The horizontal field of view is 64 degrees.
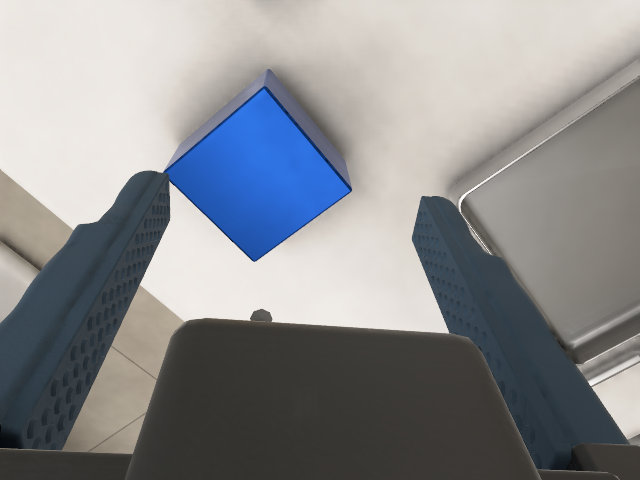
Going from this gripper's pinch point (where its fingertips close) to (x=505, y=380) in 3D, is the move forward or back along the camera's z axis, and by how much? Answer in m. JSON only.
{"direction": "back", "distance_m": 0.069}

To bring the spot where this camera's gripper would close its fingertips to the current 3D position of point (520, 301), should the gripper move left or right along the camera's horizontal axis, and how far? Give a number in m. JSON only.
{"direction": "right", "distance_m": 0.054}

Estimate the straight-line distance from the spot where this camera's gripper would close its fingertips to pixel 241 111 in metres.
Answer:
0.129

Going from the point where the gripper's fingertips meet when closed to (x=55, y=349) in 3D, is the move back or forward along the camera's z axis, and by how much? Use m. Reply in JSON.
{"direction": "back", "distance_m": 0.080}

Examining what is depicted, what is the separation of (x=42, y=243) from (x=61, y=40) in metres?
1.176

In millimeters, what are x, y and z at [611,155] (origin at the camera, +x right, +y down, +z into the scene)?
(201, -58, 351)

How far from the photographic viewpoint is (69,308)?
9.7cm

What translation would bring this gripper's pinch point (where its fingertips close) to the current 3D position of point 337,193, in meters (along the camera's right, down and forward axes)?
(0.018, -0.017, 0.136)

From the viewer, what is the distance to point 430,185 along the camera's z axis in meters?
0.359

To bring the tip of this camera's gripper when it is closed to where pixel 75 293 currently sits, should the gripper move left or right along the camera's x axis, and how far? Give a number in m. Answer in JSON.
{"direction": "left", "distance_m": 0.041}

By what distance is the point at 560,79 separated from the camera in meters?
0.327

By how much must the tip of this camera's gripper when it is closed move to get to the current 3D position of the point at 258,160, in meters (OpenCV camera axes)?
(-0.027, -0.035, 0.124)

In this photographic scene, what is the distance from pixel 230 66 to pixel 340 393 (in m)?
0.302

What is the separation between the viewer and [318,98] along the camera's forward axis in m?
0.326

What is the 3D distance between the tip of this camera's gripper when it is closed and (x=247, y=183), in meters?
0.137

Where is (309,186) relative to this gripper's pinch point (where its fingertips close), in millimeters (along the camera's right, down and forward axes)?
(2, -21, 133)

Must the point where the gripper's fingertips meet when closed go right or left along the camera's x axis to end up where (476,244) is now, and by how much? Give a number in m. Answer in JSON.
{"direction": "right", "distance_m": 0.051}

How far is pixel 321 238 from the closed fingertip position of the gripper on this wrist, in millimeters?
209

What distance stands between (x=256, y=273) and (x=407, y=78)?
17.8 centimetres

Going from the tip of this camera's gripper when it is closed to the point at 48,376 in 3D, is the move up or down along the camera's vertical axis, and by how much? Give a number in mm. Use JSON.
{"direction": "down", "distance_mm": 33}
